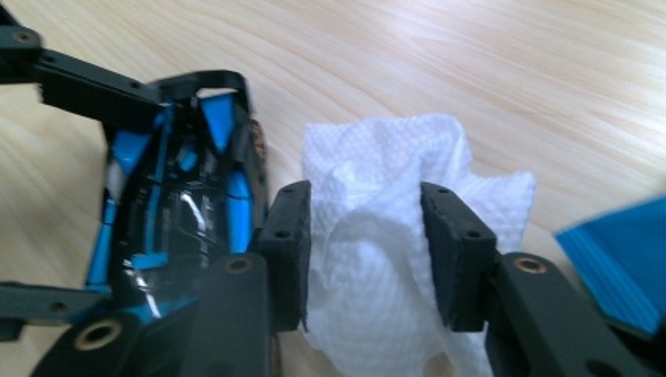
What depth does the camera see the crumpled white paper towel @ (377,259) at? Measure in mm.
87 mm

How far is the spot at pixel (380,311) from me, looking through this camera? Measure in mm.
85 mm

how far apart the spot at pixel (380,311) and the crumpled white paper towel @ (377,259)
Measure in mm.
13 mm

I wonder if the spot at pixel (432,65) is further away from the camera than the spot at pixel (552,270). Yes or no?
Yes

